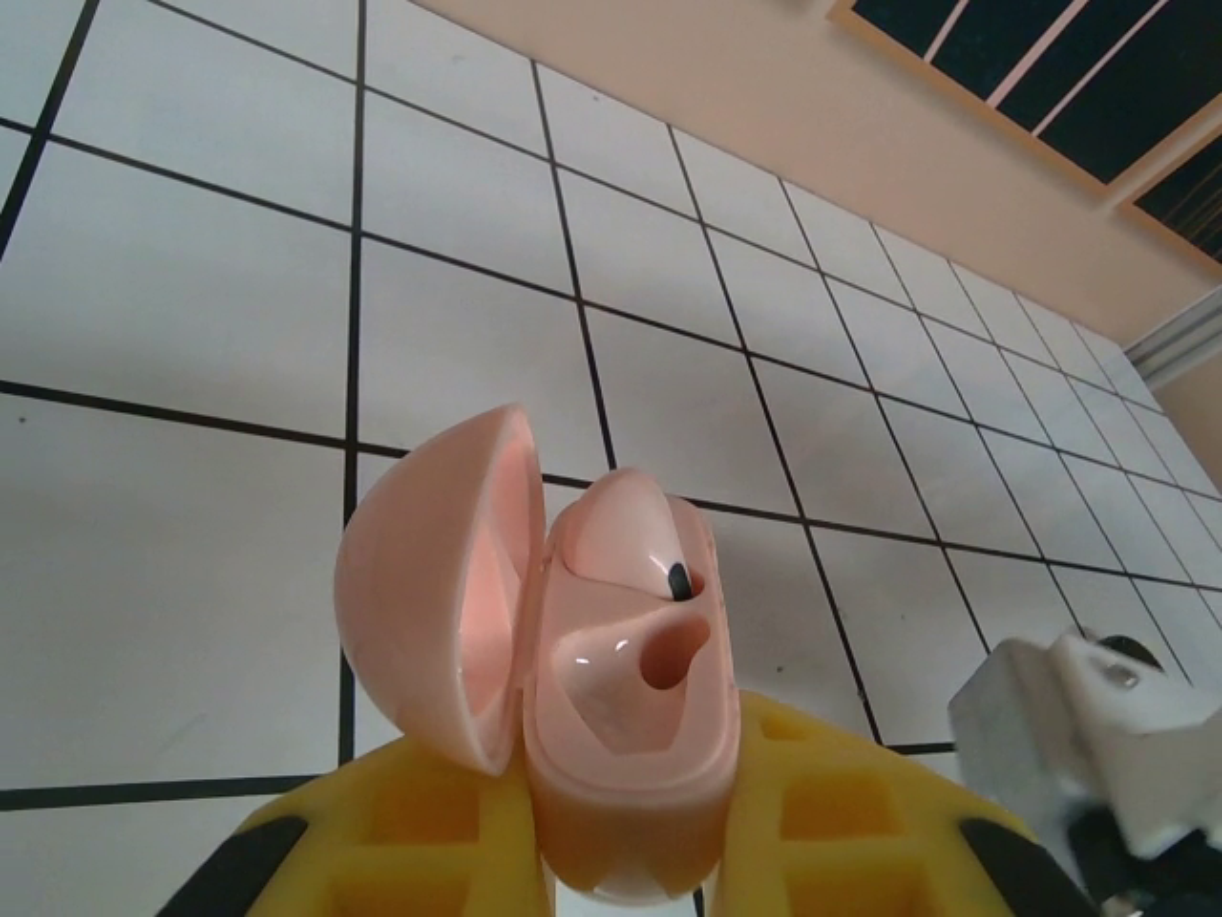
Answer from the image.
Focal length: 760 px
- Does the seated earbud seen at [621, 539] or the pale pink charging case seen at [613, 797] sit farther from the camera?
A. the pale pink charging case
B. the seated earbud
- B.
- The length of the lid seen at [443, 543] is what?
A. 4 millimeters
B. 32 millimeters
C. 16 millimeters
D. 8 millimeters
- B.
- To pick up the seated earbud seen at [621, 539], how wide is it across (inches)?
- 0.5 inches
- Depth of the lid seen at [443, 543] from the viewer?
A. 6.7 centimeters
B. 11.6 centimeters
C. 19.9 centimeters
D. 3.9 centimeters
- A.
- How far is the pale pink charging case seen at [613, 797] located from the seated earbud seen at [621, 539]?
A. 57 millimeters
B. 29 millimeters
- B.
